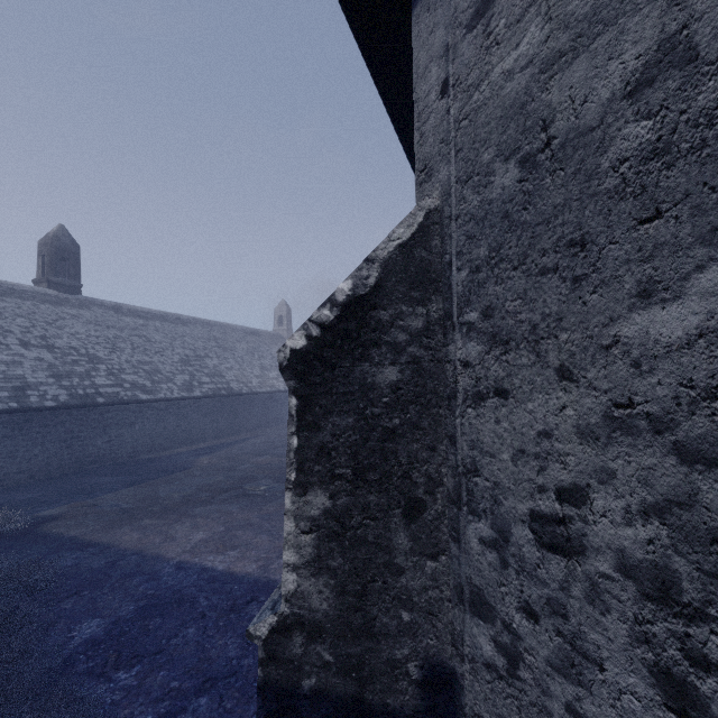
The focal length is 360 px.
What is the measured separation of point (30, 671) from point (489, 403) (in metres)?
6.54

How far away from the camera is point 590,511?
154 cm

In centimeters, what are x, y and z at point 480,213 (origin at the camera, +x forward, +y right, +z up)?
(211, 72, 85)

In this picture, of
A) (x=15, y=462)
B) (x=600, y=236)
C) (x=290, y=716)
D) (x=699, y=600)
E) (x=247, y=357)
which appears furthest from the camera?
(x=247, y=357)

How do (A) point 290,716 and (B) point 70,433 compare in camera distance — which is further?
(B) point 70,433

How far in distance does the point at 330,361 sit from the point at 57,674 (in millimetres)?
6126

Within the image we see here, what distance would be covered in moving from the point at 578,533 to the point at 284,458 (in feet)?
56.0

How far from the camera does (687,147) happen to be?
1.27 metres

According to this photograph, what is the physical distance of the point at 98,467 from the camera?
16188 millimetres

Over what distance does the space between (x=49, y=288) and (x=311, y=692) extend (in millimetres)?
25774

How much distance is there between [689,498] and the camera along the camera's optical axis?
1251mm

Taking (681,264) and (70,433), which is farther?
(70,433)

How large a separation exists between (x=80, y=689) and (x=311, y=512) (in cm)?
437

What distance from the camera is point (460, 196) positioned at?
7.41 feet

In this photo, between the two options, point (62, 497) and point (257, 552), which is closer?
point (257, 552)

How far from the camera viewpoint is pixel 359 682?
2.32 meters

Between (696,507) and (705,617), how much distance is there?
0.36 meters

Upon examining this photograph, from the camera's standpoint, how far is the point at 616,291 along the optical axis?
1463 mm

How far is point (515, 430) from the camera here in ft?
6.17

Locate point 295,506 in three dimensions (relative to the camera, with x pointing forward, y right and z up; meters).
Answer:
(2.40, -0.42, -0.99)

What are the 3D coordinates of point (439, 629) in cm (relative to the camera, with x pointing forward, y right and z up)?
(230, 51, -173)

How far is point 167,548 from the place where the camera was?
8328 mm

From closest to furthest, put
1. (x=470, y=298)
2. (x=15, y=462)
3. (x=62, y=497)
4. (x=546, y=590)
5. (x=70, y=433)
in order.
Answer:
(x=546, y=590)
(x=470, y=298)
(x=62, y=497)
(x=15, y=462)
(x=70, y=433)
